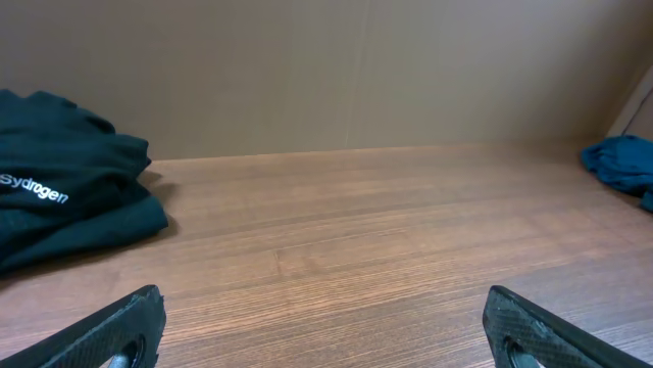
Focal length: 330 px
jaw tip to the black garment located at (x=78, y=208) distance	14.4 inches
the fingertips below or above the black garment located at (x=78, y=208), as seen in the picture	below
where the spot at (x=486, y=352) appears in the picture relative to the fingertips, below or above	below
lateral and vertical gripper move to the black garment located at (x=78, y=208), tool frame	left: 10.4 inches / down: 4.1 inches
